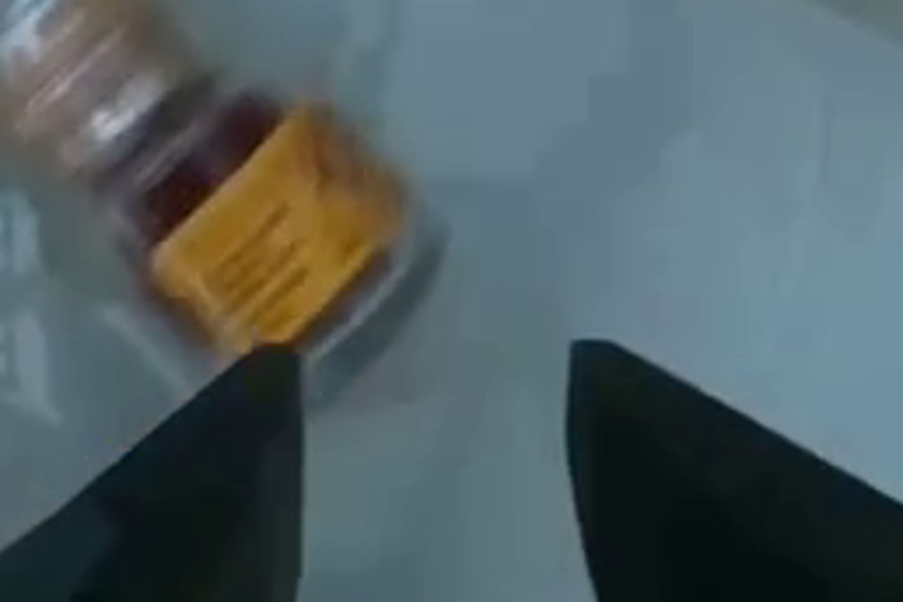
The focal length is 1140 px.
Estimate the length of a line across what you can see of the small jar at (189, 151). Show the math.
Real size: about 7.2 cm
Opposite edges: (39, 0), (380, 342)
Apparent size = sqrt((380 - 39)^2 + (342 - 0)^2) = 483 px
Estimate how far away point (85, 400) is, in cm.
17.1
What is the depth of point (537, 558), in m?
0.183
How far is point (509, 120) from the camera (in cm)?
17.6
